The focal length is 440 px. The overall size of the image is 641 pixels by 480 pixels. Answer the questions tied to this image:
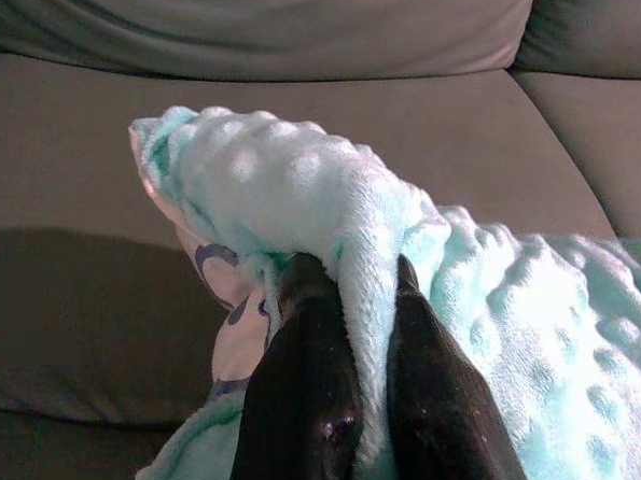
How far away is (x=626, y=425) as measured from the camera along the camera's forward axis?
0.339 feet

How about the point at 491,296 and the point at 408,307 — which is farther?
the point at 491,296

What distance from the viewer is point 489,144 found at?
399mm

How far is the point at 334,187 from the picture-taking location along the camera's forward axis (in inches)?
3.44

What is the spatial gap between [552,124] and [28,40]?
1.562 ft

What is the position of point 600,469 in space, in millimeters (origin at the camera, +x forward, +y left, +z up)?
(93, -60, -50)

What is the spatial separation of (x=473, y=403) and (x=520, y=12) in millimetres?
499

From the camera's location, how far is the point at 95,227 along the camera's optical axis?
28.7cm

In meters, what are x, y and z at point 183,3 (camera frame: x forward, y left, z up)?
(0.323, 0.100, 0.174)

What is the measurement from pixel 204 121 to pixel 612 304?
15.2 cm

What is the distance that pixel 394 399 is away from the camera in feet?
0.20

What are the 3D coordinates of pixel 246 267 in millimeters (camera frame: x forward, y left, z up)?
(122, 20, -8)

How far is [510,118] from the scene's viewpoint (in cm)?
42.7

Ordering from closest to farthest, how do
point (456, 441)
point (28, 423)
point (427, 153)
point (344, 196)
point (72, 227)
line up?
point (456, 441) → point (344, 196) → point (28, 423) → point (72, 227) → point (427, 153)

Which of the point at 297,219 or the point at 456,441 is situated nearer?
the point at 456,441

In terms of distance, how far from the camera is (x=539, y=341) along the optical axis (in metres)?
0.11

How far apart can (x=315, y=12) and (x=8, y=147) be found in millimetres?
251

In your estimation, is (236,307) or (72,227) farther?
(72,227)

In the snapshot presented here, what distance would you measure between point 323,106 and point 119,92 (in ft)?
0.55

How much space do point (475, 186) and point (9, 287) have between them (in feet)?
1.11

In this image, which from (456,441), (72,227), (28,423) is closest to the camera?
(456,441)

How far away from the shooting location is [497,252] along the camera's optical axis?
139 millimetres

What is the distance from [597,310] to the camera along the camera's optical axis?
5.70 inches
